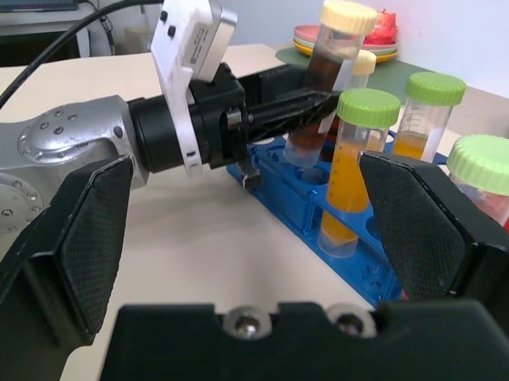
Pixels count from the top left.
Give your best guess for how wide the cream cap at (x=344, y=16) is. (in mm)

32

